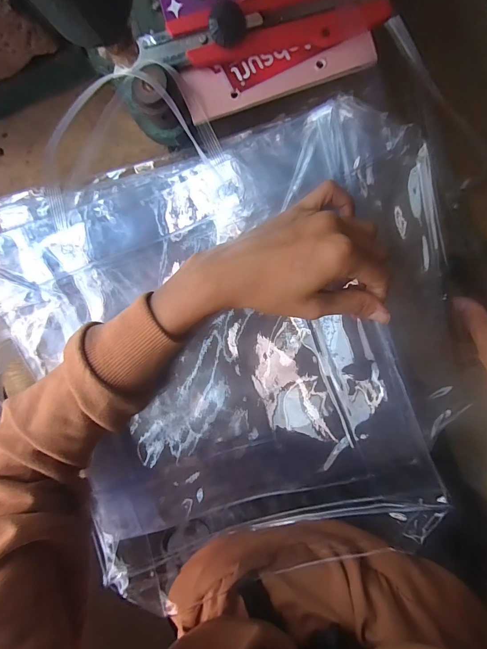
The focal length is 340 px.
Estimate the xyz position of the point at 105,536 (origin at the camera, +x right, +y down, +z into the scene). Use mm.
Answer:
(-117, 181, 286)

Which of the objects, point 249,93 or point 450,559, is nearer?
point 249,93

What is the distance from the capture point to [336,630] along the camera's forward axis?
252 millimetres

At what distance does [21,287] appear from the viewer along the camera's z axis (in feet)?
0.89

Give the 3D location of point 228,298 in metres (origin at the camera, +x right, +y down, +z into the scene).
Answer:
(-0.009, -0.015, 0.209)

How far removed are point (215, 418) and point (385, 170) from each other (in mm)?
228

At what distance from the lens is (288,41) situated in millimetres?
219

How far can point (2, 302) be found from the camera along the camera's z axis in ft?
0.89

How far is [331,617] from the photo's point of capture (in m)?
0.27

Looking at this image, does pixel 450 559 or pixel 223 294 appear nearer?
pixel 223 294

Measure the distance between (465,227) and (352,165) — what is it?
0.11 meters

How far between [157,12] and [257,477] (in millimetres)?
353

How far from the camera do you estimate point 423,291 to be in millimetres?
259

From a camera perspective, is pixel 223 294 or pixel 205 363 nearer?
pixel 223 294

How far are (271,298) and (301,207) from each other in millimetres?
73

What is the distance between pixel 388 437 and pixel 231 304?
178 millimetres

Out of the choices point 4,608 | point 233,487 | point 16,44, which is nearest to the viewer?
point 4,608

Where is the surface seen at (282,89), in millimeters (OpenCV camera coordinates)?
(26, -154, 227)

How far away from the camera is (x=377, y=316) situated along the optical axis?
0.22 m

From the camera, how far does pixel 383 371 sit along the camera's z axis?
0.915 feet

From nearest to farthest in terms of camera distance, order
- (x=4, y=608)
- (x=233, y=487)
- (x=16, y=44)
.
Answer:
(x=4, y=608) → (x=16, y=44) → (x=233, y=487)

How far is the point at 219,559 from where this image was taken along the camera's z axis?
1.114 feet

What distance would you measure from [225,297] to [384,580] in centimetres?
28.3
